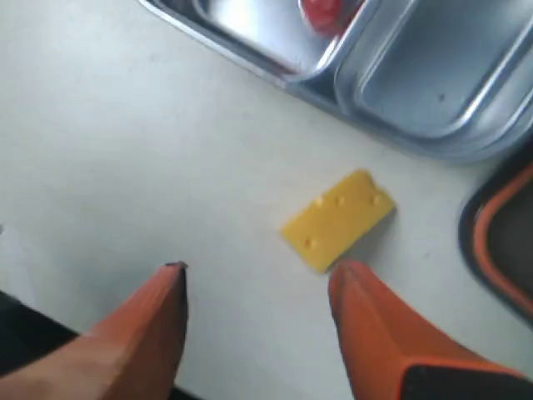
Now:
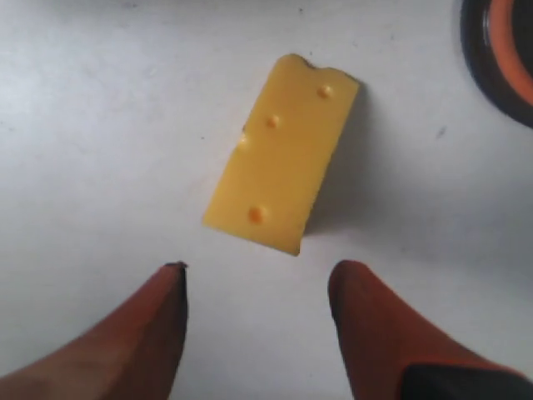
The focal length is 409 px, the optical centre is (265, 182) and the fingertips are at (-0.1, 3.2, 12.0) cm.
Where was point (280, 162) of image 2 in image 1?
[333, 223]
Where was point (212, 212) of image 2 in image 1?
[285, 230]
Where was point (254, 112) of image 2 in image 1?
[332, 190]
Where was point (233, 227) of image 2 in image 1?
[293, 243]
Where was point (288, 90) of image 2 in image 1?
[355, 189]
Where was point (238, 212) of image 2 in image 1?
[300, 237]
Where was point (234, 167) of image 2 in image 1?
[308, 212]
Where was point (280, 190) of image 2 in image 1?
[326, 237]
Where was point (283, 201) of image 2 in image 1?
[326, 244]
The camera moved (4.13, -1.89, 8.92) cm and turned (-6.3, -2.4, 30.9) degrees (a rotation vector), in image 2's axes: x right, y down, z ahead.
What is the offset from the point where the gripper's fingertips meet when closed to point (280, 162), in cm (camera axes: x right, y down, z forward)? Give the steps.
In image 1: (333, 223)
Lens distortion: small
Corrected for the turn = (333, 223) rotated by (6.3, 2.4, -30.9) degrees = (350, 135)
Disparity in x = 350 - 280 = 70 px
Pixels from centre = 350 - 265 = 85 px
Depth = (focal length * move right - pixels from centre * move ahead) / disparity = (409 * 4.13 - 85 * 8.92) / 70 = (1689.17 - 758.2) / 70 = 930.97 / 70 = 13.3 cm
Right of the camera = (x - centre x) * depth / focal length = (280 - 265) * 13.3 / 409 = 0.5 cm
Down from the camera = (y - centre y) * depth / focal length = (162 - 182) * 13.3 / 409 = -0.7 cm
From the fingertips = (right, down, depth) - fingertips = (0.5, -0.7, 13.3) - (-0.1, 3.2, 12.0) = (0.6, -3.9, 1.3) cm
Between the fingers? no
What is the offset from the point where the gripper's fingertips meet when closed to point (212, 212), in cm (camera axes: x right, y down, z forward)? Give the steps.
In image 1: (285, 230)
Lens distortion: small
Corrected for the turn = (285, 230) rotated by (6.3, 2.4, -30.9) degrees = (311, 165)
Disparity in x = 311 - 212 = 99 px
Pixels from centre = 311 - 265 = 46 px
Depth = (focal length * move right - pixels from centre * move ahead) / disparity = (409 * 4.13 - 46 * 8.92) / 99 = (1689.17 - 410.32) / 99 = 1278.85 / 99 = 12.9 cm
Right of the camera = (x - centre x) * depth / focal length = (212 - 265) * 12.9 / 409 = -1.7 cm
Down from the camera = (y - centre y) * depth / focal length = (212 - 182) * 12.9 / 409 = 0.9 cm
From the fingertips = (right, down, depth) - fingertips = (-1.7, 0.9, 12.9) - (-0.1, 3.2, 12.0) = (-1.6, -2.3, 0.9) cm
Between the fingers? no
